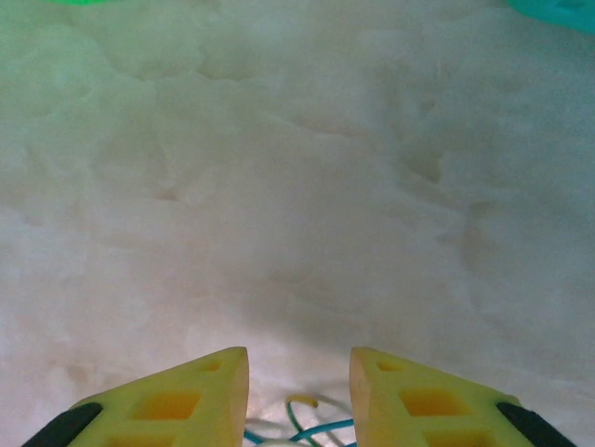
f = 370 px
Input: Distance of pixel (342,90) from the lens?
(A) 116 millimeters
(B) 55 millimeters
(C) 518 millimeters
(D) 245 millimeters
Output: (A)
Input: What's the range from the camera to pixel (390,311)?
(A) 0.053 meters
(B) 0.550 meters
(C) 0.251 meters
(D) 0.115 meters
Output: (D)
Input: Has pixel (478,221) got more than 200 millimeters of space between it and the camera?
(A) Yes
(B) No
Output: (B)
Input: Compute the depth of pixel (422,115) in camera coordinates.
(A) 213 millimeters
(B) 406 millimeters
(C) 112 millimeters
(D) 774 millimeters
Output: (C)
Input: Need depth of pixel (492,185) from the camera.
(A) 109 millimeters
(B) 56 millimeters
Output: (A)
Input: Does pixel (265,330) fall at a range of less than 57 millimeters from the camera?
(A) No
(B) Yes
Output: (A)
